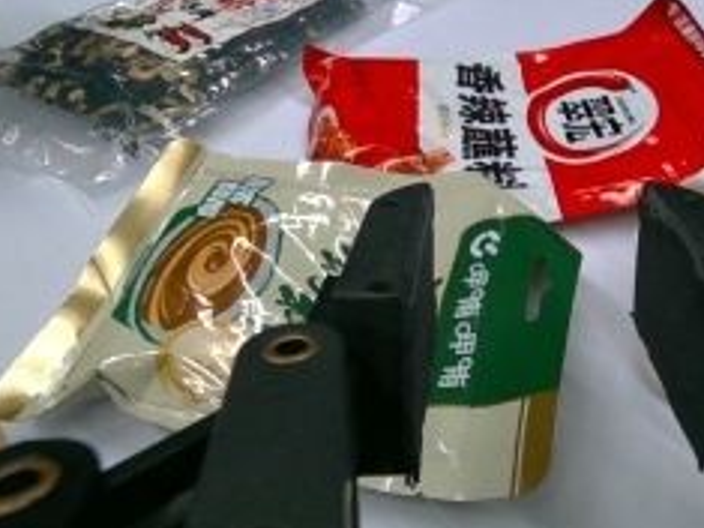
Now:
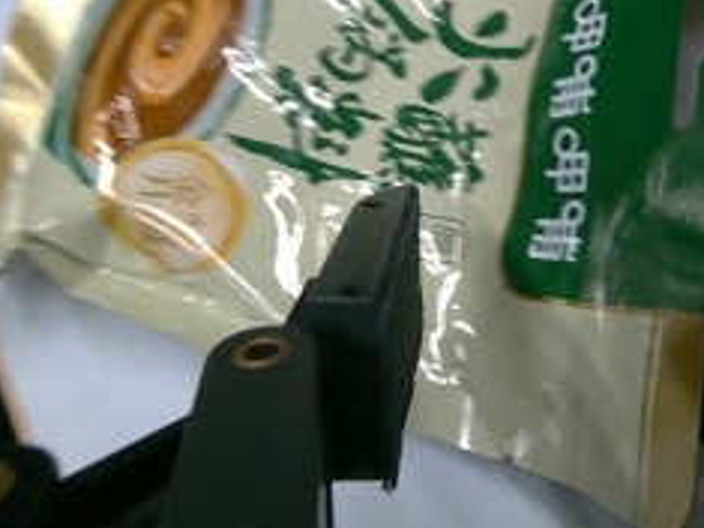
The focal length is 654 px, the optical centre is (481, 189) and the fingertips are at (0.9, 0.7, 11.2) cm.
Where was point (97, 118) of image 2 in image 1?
[160, 303]
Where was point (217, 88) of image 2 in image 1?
[243, 292]
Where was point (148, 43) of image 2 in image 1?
[200, 263]
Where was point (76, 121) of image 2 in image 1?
[142, 304]
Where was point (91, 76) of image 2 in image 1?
[155, 279]
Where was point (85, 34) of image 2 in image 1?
[151, 255]
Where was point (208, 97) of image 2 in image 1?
[237, 297]
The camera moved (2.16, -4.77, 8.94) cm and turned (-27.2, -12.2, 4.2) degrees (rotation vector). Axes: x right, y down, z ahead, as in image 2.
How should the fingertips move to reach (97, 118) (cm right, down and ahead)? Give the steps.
Same point in image 1: (160, 303)
Lens distortion: small
Without the rotation = (160, 303) rotated by (27.2, 12.2, -4.2) degrees = (312, 5)
Disparity in x = 312 - 97 = 215 px
Pixels from centre = 312 - 481 = -169 px
Depth = (focal length · move right - pixels from centre · move ahead) / disparity = (654 · 2.16 - (-169) · 8.94) / 215 = (1412.64 - (-1510.86)) / 215 = 2923.5 / 215 = 13.6 cm
Right of the camera = (x - centre x) · depth / focal length = (97 - 481) · 13.6 / 654 = -8.0 cm
Down from the camera = (y - centre y) · depth / focal length = (118 - 189) · 13.6 / 654 = -1.5 cm
From the fingertips = (right, down, depth) - fingertips = (-8.0, -1.5, 13.6) - (0.9, 0.7, 11.2) = (-8.9, -2.2, 2.4) cm
Would the fingertips close on that exact spot? no
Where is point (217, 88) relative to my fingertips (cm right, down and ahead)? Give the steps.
Same point in image 1: (243, 292)
Lens distortion: small
Without the rotation = (243, 292) rotated by (27.2, 12.2, -4.2) degrees = (385, -12)
Disparity in x = 385 - 217 = 168 px
Pixels from centre = 385 - 481 = -96 px
Depth = (focal length · move right - pixels from centre · move ahead) / disparity = (654 · 2.16 - (-96) · 8.94) / 168 = (1412.64 - (-858.24)) / 168 = 2270.88 / 168 = 13.5 cm
Right of the camera = (x - centre x) · depth / focal length = (217 - 481) · 13.5 / 654 = -5.4 cm
Down from the camera = (y - centre y) · depth / focal length = (88 - 189) · 13.5 / 654 = -2.1 cm
From the fingertips = (right, down, depth) - fingertips = (-5.4, -2.1, 13.5) - (0.9, 0.7, 11.2) = (-6.3, -2.8, 2.3) cm
Would the fingertips close on that exact spot? no
